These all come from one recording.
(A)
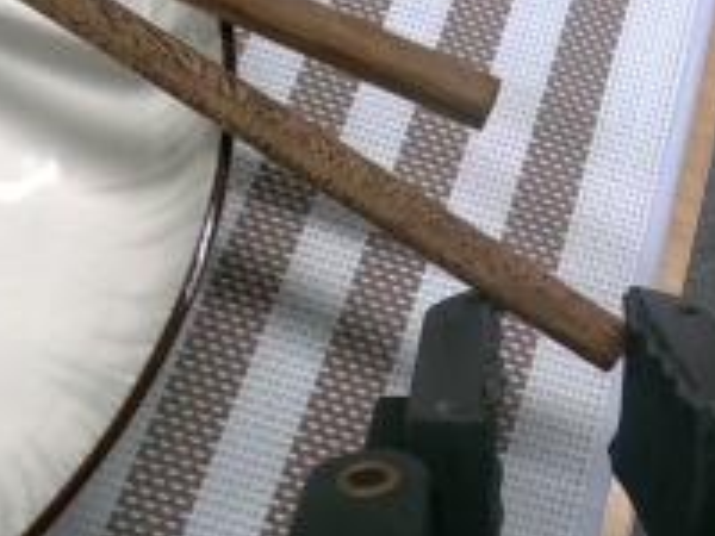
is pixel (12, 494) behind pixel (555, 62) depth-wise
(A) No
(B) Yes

A

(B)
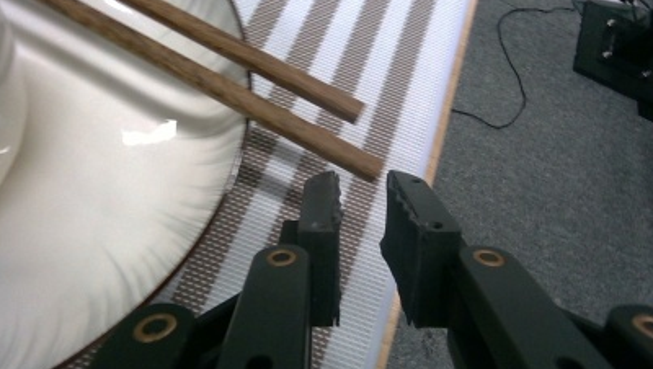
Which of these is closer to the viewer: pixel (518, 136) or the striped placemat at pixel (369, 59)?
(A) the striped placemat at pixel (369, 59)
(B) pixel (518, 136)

A

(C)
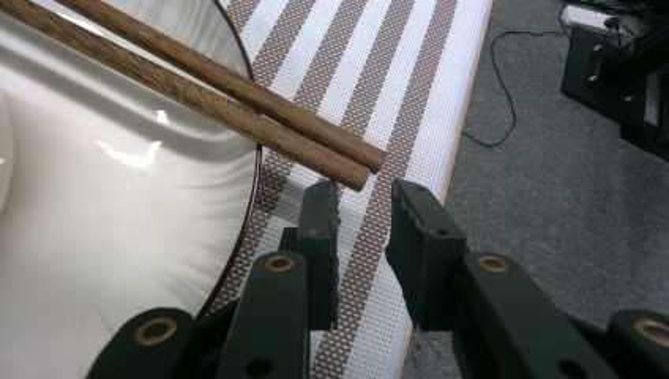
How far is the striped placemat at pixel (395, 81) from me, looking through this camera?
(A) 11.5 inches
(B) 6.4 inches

B

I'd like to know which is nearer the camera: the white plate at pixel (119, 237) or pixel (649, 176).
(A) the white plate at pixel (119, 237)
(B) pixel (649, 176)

A

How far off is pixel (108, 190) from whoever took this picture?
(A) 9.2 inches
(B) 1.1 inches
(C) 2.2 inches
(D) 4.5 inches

D

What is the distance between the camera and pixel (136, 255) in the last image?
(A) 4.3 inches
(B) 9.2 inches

A

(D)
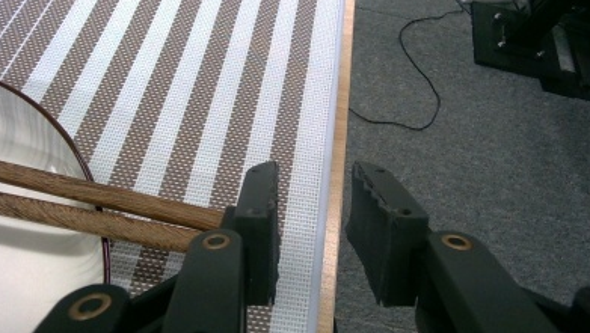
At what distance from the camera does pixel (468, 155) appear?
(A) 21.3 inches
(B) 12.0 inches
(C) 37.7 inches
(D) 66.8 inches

C

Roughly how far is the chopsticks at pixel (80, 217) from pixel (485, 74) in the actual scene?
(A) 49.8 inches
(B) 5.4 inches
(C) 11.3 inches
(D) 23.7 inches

A

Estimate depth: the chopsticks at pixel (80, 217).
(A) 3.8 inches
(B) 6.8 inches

A

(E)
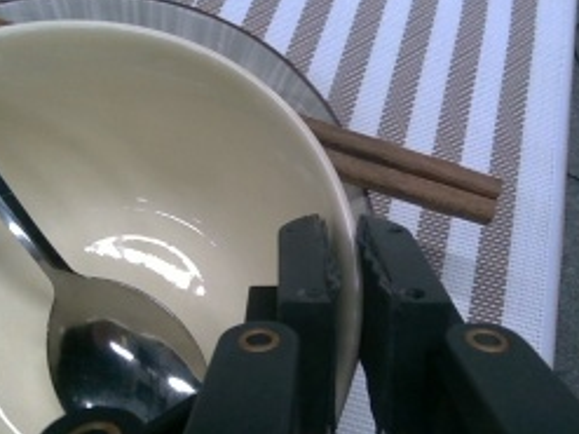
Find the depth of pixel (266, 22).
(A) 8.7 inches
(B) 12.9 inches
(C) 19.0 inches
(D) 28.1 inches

A

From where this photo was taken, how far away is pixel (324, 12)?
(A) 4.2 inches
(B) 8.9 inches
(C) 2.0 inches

B

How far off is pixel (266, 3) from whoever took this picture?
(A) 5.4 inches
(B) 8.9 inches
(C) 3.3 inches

B

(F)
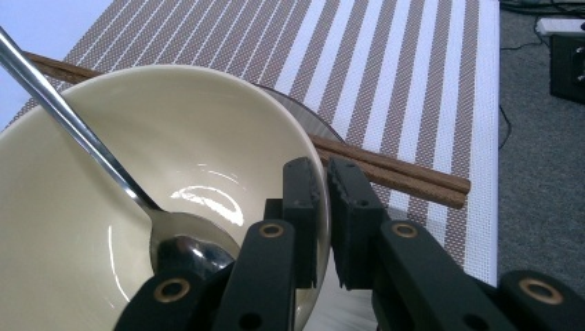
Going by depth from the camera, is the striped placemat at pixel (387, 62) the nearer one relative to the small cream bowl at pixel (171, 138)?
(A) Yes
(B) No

B

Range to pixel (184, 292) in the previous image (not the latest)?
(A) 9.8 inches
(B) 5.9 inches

B

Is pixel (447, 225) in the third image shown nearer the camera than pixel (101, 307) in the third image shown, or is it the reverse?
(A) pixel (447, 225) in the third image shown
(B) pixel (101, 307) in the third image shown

A

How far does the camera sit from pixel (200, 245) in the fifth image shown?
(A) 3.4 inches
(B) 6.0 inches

B

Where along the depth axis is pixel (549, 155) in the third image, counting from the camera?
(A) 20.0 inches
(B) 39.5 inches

B

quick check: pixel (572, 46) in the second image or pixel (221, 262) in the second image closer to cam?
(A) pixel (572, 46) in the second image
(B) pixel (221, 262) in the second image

B

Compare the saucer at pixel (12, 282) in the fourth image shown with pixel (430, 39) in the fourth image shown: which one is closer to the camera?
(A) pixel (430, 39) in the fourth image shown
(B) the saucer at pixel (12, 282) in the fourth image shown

B

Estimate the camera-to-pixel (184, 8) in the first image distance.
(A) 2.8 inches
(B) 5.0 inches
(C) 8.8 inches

B

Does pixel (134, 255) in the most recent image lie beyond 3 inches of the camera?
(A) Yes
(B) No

A

